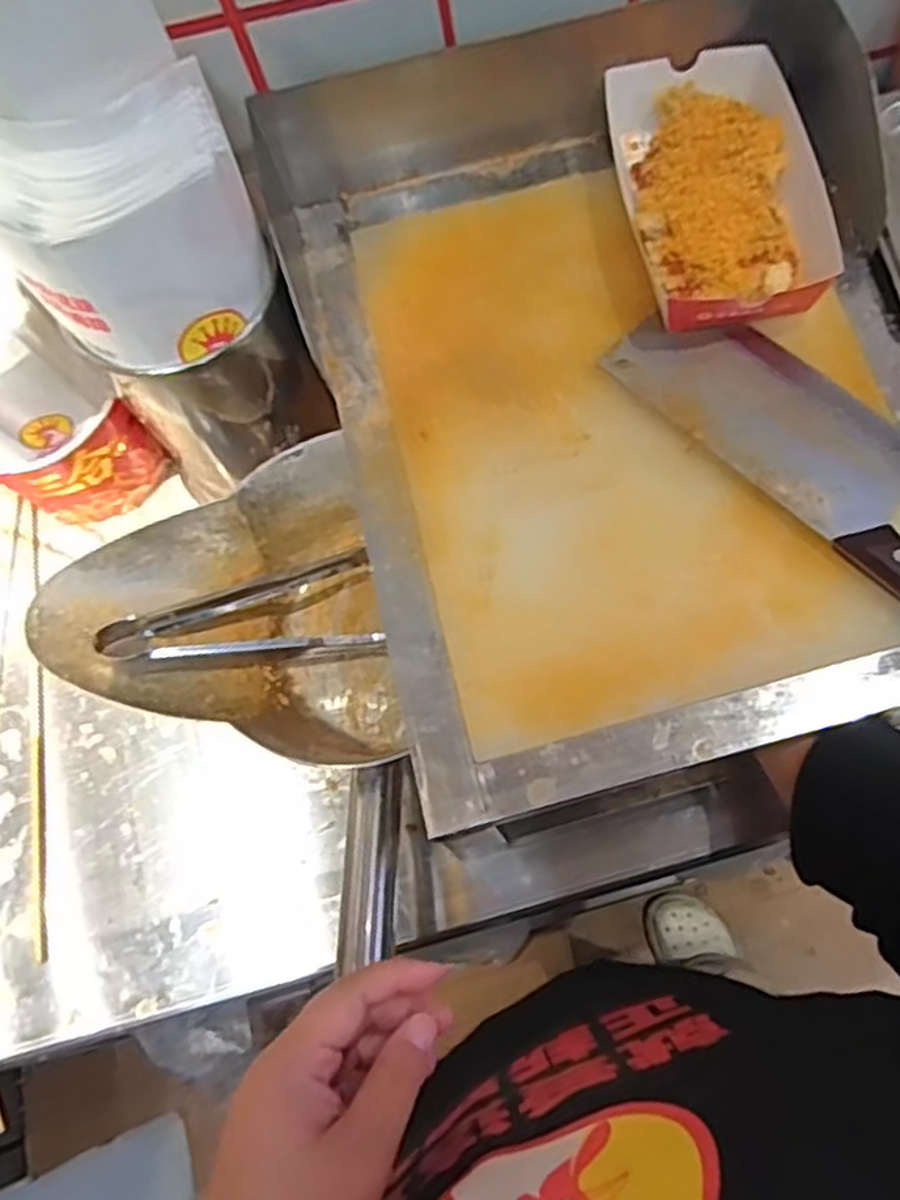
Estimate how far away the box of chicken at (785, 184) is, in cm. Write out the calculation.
Edges: (706, 49), (791, 316)
True size ≈ 16.9 cm
Size in pixels = √((791 - 706)² + (316 - 49)²) = 280 px
Focal length ≈ 830 px
Distance = focal length × true size / size in pixels = 830 × 16.9 / 280 = 50.1 cm
